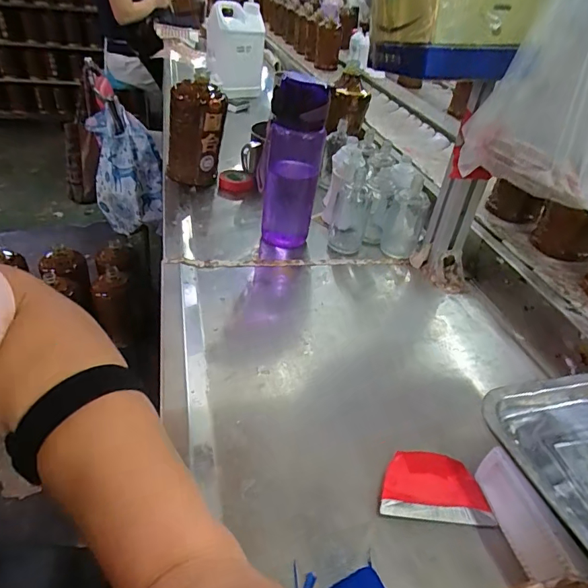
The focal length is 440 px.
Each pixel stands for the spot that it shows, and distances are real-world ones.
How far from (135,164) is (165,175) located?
0.178 meters

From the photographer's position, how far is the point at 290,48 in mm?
1645

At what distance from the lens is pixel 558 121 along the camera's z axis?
418 mm

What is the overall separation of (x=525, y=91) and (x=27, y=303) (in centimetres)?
46.6

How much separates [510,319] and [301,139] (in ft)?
1.235

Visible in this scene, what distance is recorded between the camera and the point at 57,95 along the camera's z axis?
228.9cm

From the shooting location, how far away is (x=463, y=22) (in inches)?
15.90

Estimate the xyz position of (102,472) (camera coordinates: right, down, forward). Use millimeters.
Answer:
(-99, 92, 227)

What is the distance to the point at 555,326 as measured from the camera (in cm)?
54.7

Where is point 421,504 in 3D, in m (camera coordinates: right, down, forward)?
(0.102, 0.168, 0.350)

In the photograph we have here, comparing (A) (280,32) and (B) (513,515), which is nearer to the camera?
(B) (513,515)

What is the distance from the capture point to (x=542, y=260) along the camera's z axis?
66.6 cm

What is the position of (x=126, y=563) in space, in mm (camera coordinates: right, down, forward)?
(-79, 126, 206)

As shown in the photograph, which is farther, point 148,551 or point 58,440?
point 58,440

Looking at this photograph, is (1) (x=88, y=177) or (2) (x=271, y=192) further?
(1) (x=88, y=177)

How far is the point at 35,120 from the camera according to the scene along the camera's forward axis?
226.1 centimetres

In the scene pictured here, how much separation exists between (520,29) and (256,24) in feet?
2.769

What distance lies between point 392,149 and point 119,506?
70.8 centimetres

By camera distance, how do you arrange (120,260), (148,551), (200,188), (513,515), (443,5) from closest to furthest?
(148,551), (513,515), (443,5), (200,188), (120,260)

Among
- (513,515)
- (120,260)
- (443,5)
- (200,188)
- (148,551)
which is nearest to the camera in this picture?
(148,551)

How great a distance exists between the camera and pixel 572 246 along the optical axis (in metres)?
0.659

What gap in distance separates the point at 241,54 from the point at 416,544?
119.3 cm

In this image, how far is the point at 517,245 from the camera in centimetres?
68.7
